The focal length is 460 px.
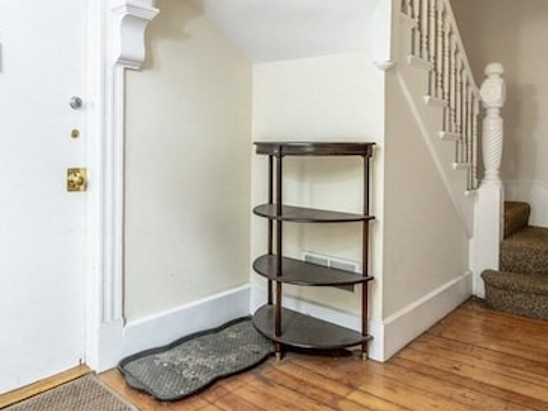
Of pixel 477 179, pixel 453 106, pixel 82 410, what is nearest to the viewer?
pixel 82 410

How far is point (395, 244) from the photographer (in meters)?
2.28

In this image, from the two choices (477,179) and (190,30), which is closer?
(190,30)

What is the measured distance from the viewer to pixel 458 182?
2.88 metres

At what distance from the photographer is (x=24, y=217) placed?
5.98 feet

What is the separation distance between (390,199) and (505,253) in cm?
131

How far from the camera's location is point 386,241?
7.24ft

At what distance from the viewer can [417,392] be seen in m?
1.95

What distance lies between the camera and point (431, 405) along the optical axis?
6.07 feet

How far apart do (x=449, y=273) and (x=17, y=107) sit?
246cm

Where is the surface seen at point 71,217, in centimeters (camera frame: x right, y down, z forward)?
(-86, 5, 196)

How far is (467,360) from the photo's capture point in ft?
7.33

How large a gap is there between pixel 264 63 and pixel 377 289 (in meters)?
1.33

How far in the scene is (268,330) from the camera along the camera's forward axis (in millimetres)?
2245

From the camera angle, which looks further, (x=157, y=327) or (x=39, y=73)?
(x=157, y=327)

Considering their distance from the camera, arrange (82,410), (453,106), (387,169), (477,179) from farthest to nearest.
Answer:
(477,179)
(453,106)
(387,169)
(82,410)

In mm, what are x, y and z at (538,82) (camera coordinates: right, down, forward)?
(2106, -989, 3633)

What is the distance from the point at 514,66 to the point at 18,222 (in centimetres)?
375

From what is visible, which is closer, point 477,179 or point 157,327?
point 157,327

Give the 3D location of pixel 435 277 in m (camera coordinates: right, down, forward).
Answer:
(0.93, 0.41, 2.69)

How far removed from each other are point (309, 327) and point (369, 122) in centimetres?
104

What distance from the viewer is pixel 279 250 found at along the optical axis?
215 centimetres

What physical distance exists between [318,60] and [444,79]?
870 mm
